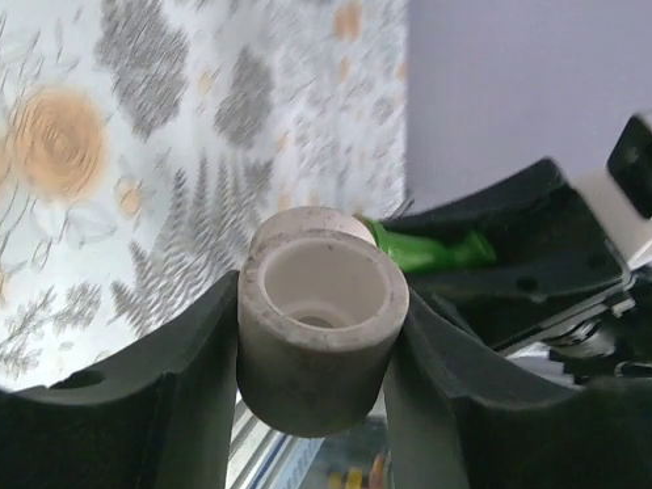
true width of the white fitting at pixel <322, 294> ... 33 mm
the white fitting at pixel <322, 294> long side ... 47 mm
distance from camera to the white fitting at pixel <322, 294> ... 120 mm
